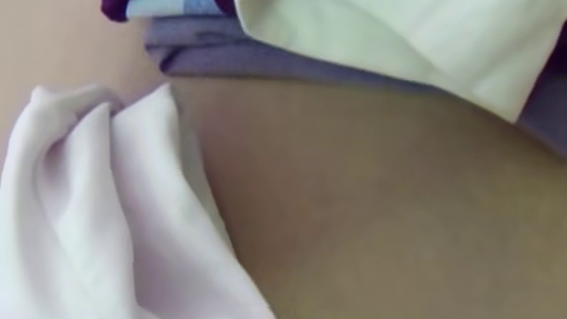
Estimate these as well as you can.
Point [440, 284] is 0.0 centimetres above the tabletop.
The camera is 19.5 centimetres above the tabletop.
